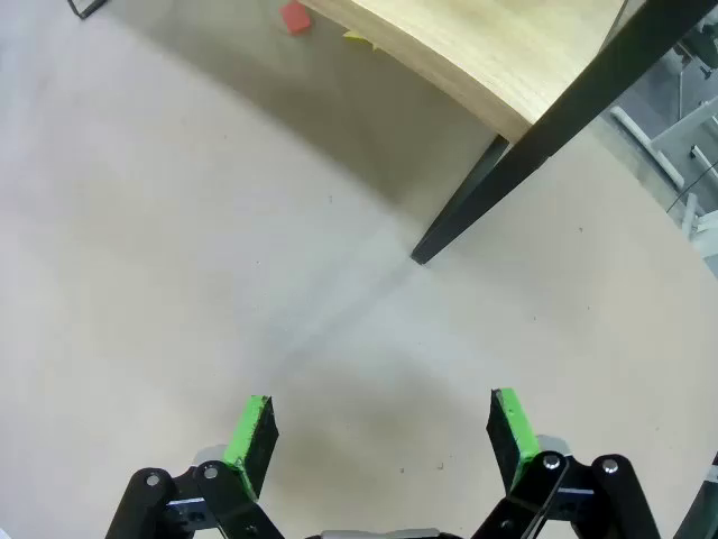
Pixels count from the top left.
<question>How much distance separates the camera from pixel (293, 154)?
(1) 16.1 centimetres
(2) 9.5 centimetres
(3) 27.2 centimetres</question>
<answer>(3)</answer>
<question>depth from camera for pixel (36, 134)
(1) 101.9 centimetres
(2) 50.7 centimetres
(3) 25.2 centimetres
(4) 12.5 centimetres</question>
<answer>(3)</answer>
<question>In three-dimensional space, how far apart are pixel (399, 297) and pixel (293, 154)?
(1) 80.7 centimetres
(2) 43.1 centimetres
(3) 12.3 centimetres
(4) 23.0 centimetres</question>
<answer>(3)</answer>
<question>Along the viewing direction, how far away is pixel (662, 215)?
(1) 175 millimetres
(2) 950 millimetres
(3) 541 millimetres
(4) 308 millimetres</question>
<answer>(4)</answer>
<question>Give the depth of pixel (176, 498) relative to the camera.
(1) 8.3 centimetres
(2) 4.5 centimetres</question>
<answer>(1)</answer>
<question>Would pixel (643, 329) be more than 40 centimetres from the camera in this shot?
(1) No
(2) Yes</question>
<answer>(1)</answer>
